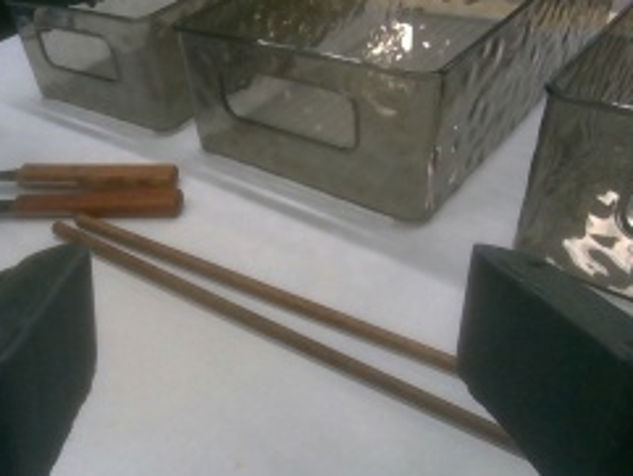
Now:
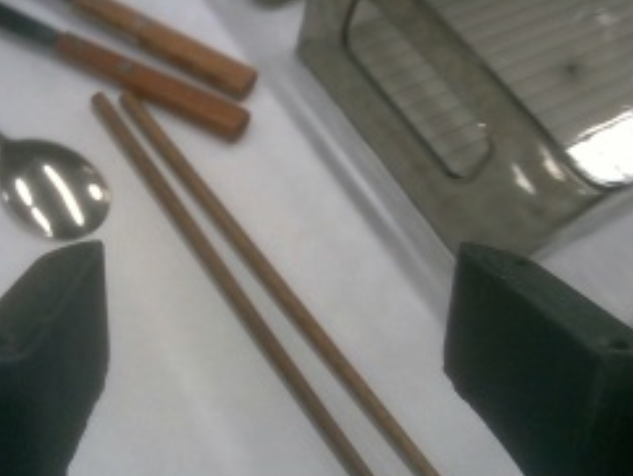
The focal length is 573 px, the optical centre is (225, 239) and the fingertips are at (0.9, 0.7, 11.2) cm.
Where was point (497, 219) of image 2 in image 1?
[392, 154]
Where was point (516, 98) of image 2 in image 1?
[356, 63]
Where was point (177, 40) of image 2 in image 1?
[106, 169]
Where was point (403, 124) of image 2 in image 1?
[302, 141]
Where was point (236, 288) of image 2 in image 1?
[218, 299]
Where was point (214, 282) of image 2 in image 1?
[197, 305]
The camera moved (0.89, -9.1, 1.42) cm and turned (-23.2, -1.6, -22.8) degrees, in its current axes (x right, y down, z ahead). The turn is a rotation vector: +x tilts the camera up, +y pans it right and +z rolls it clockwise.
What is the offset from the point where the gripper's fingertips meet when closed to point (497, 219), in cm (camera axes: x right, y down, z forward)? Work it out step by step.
Match in image 1: (392, 154)
Lens distortion: small
Corrected for the turn = (392, 154) rotated by (23.2, 1.6, 22.8) degrees = (505, -17)
Disparity in y = -17 - 219 = -236 px
Pixels from centre = -17 - 239 = -256 px
Depth = (focal length * move down - pixels from centre * move ahead) / disparity = (573 * (-9.1) - (-256) * 1.42) / (-236) = (-5214.3 - (-363.52)) / (-236) = -4850.78 / (-236) = 20.6 cm
Right of the camera = (x - centre x) * depth / focal length = (497 - 225) * 20.6 / 573 = 9.8 cm
Down from the camera = (y - centre y) * depth / focal length = (219 - 239) * 20.6 / 573 = -0.7 cm
Offset = (right, down, depth) - fingertips = (9.8, -0.7, 20.6) - (0.9, 0.7, 11.2) = (8.9, -1.4, 9.4) cm
Between the fingers? no
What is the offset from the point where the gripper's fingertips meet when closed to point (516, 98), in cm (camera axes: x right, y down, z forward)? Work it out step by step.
Match in image 1: (356, 63)
Lens distortion: small
Corrected for the turn = (356, 63) rotated by (23.2, 1.6, 22.8) degrees = (528, -149)
Disparity in y = -149 - 98 = -247 px
Pixels from centre = -149 - 239 = -388 px
Depth = (focal length * move down - pixels from centre * move ahead) / disparity = (573 * (-9.1) - (-388) * 1.42) / (-247) = (-5214.3 - (-550.96)) / (-247) = -4663.34 / (-247) = 18.9 cm
Right of the camera = (x - centre x) * depth / focal length = (516 - 225) * 18.9 / 573 = 9.6 cm
Down from the camera = (y - centre y) * depth / focal length = (98 - 239) * 18.9 / 573 = -4.7 cm
Offset = (right, down, depth) - fingertips = (9.6, -4.7, 18.9) - (0.9, 0.7, 11.2) = (8.7, -5.4, 7.7) cm
Between the fingers? no
